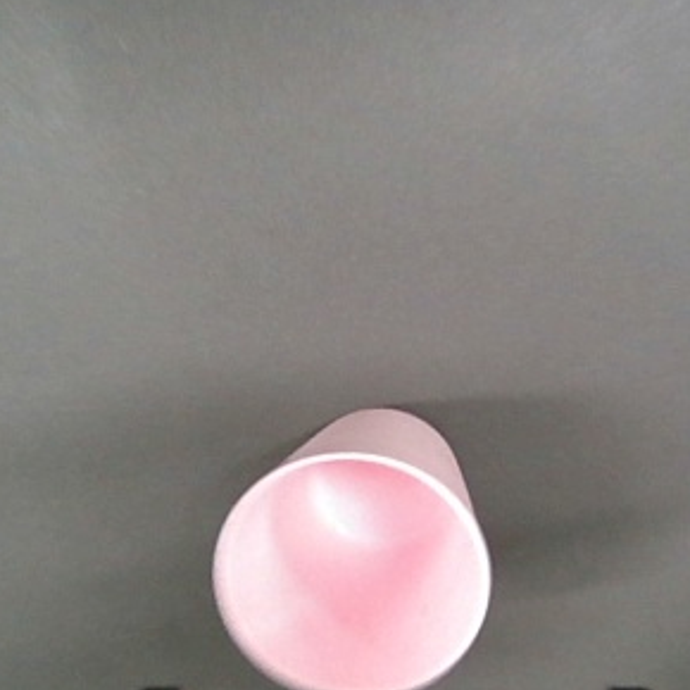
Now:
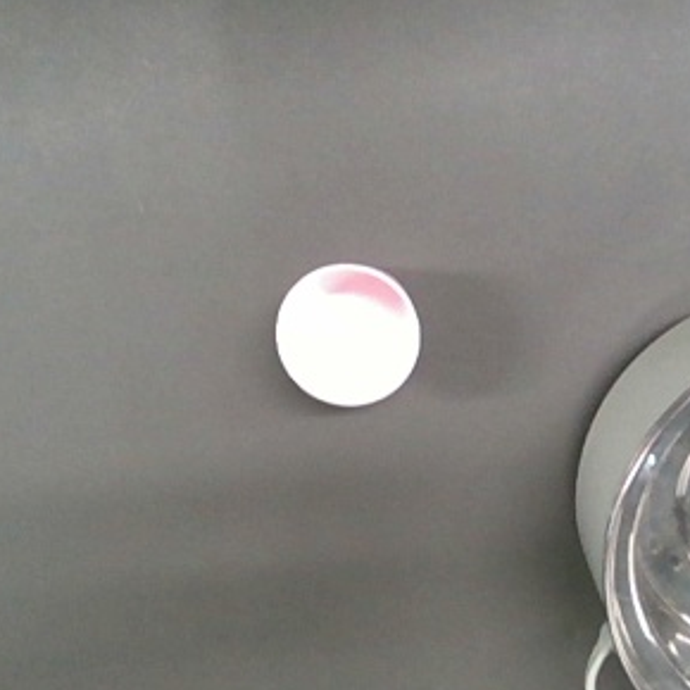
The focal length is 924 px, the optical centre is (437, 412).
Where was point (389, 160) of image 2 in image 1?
[394, 222]
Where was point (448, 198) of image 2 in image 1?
[504, 275]
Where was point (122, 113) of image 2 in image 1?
out of view
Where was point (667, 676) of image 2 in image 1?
out of view
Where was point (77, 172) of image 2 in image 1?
out of view
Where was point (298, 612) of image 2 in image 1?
out of view
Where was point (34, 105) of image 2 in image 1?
out of view
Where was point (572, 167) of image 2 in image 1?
out of view
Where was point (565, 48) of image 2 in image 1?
out of view
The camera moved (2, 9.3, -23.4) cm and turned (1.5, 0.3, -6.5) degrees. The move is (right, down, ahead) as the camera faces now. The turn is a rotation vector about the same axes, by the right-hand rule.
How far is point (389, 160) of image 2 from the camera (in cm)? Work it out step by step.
Same point in image 1: (394, 222)
Lens distortion: small
Corrected for the turn = (394, 222) rotated by (-1.5, -0.3, 6.5) degrees = (410, 243)
Shift in y = 243 - 160 = 83 px
Pixels from centre = 243 - 412 = -169 px
Depth = (focal length * move down - pixels from centre * move ahead) / shift = (924 * 9.3 - (-169) * (-23.4)) / 83 = (8593.2 - 3954.6) / 83 = 4638.6 / 83 = 55.9 cm
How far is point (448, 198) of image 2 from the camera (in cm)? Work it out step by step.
Same point in image 1: (504, 275)
Lens distortion: small
Corrected for the turn = (504, 275) rotated by (-1.5, -0.3, 6.5) degrees = (513, 308)
Shift in y = 308 - 198 = 110 px
Pixels from centre = 308 - 412 = -104 px
Depth = (focal length * move down - pixels from centre * move ahead) / shift = (924 * 9.3 - (-104) * (-23.4)) / 110 = (8593.2 - 2433.6) / 110 = 6159.6 / 110 = 56.0 cm
